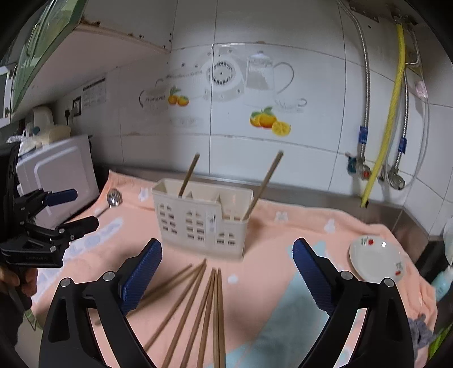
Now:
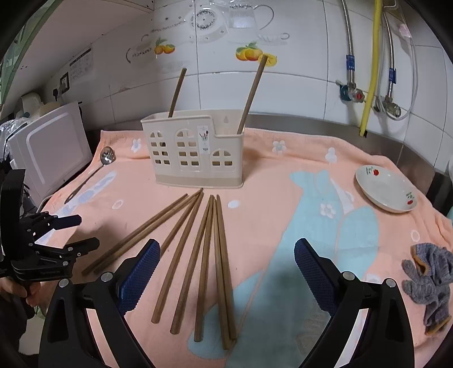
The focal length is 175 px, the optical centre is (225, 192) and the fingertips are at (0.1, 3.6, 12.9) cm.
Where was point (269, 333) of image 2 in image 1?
out of view
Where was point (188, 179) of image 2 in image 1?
[192, 249]
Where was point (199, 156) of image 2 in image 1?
[205, 234]
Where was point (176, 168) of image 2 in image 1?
[182, 238]
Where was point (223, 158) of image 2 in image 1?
[227, 238]
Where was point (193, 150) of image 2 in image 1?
[200, 228]
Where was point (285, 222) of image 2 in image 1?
[277, 300]
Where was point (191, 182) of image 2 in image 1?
[195, 252]
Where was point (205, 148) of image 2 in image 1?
[211, 229]
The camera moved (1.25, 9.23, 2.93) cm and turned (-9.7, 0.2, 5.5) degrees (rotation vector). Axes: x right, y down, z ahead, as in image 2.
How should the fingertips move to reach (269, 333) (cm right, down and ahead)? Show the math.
Match in image 1: out of view, so can't triangulate
Depth by eye ≈ 13.2 cm
Right of the camera ≈ 4.5 cm
Down from the camera ≈ 14.6 cm
Offset = (right, down, depth) − fingertips = (4.5, 14.6, 13.2) − (0.1, 3.6, 12.9) = (4.4, 11.0, 0.3) cm
If I closed now, would that point be between the fingertips? no
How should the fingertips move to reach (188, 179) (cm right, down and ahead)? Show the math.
Match in image 1: (192, 249)
Lens distortion: too large to triangulate
Depth by eye ≈ 34.2 cm
Right of the camera ≈ -7.5 cm
Down from the camera ≈ -2.5 cm
Offset = (right, down, depth) − fingertips = (-7.5, -2.5, 34.2) − (0.1, 3.6, 12.9) = (-7.6, -6.1, 21.3) cm
If I closed now, would that point be between the fingertips? no
